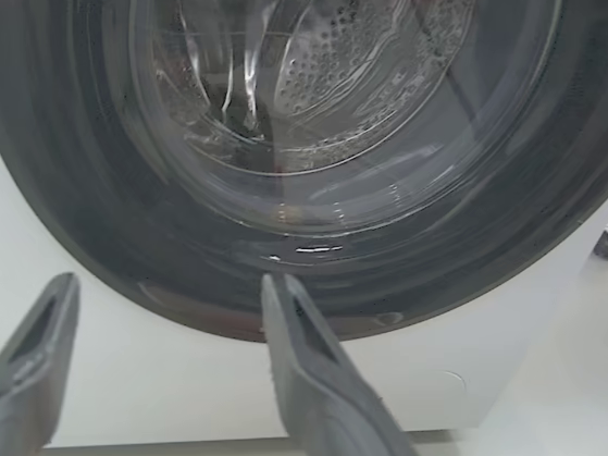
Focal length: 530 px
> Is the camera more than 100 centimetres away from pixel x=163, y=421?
No
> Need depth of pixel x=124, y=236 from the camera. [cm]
39.6 centimetres
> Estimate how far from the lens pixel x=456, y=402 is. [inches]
27.4 inches
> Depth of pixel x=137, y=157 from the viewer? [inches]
15.3 inches
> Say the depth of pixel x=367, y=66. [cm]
45.8 centimetres
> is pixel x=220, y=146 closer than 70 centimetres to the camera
Yes
